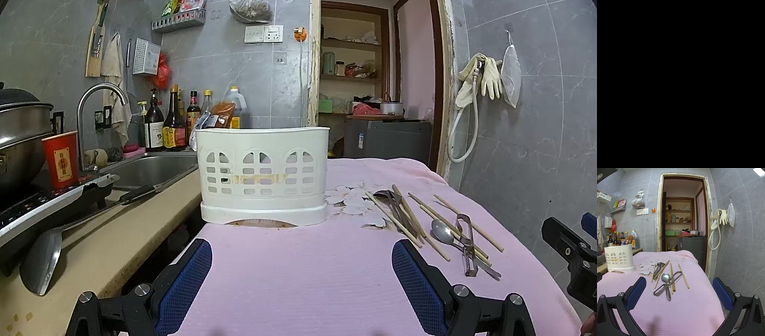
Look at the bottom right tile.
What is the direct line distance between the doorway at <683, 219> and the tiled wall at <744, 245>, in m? Just about 1.956 m.
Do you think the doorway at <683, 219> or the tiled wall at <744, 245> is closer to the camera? The tiled wall, I think.
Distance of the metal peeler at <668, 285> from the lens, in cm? Its depth is about 23.0 cm.
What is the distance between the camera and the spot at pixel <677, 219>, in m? The spot at pixel <677, 219> sits about 2.209 m away.
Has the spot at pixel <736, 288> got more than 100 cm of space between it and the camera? no
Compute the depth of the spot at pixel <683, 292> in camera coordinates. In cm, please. Approximately 20.3 cm.
